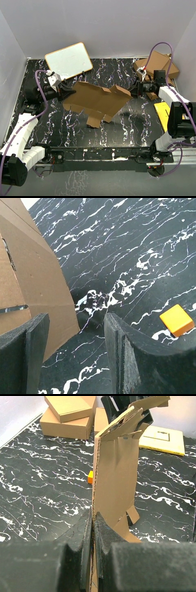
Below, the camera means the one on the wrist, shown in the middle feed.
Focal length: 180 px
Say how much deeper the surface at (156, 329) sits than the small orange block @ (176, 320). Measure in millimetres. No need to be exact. 37 millimetres
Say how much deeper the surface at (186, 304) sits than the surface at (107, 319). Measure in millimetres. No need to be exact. 119 millimetres
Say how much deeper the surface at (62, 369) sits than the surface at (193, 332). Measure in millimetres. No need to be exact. 87 millimetres
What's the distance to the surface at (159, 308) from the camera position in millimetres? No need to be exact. 280 millimetres
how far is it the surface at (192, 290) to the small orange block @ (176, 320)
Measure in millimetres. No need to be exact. 63 millimetres
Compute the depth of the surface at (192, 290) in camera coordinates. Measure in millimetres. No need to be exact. 266 millimetres
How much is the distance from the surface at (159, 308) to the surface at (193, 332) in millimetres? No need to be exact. 56 millimetres
